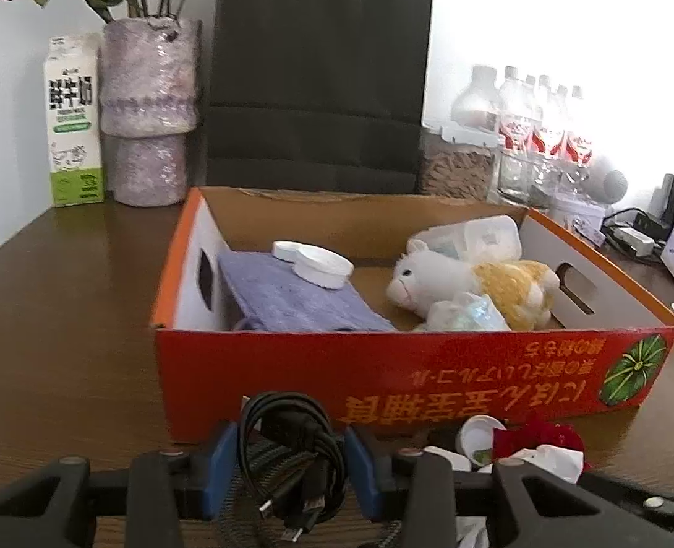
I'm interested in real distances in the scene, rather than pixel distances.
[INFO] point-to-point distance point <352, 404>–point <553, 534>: 161 mm
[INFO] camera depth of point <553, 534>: 61 mm
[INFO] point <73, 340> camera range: 287 mm
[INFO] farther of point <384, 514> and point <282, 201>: point <282, 201>
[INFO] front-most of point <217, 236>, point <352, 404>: point <352, 404>
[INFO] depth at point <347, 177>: 558 mm
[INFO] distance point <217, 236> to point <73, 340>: 154 mm
